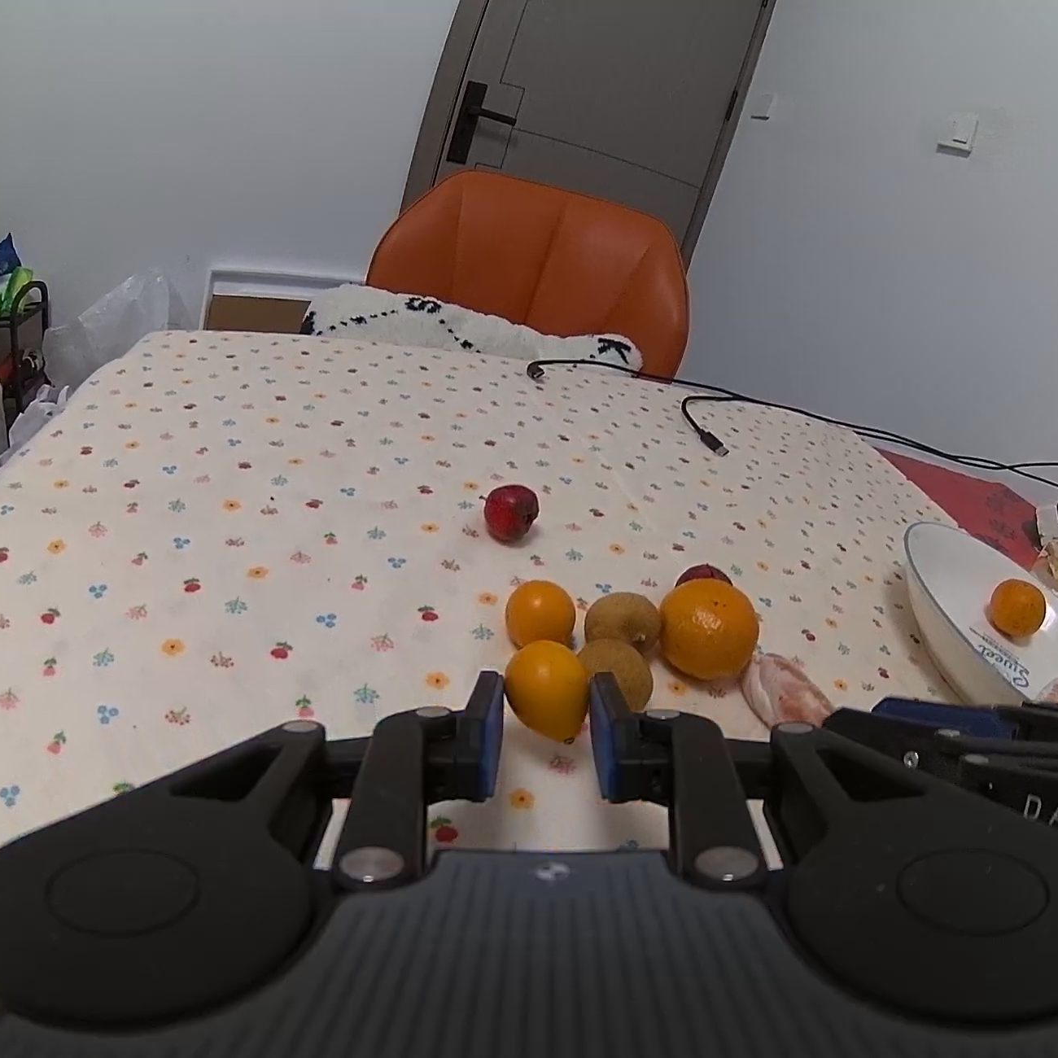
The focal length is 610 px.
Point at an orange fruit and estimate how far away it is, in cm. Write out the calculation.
Pixel: (711, 626)
Endpoints: (707, 579), (711, 680)
Apparent size = sqrt((711 - 707)^2 + (680 - 579)^2) = 101 px
Actual size: about 3.8 cm
Depth = focal length * actual size / apparent size = 610 * 3.8 / 101 = 23.0 cm
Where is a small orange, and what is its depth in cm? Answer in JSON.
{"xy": [1019, 608], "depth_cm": 31.2}
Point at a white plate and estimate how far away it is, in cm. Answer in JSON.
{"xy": [955, 570], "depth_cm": 34.8}
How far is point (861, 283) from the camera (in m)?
1.131
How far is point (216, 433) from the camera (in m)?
0.278
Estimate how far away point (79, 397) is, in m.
0.266
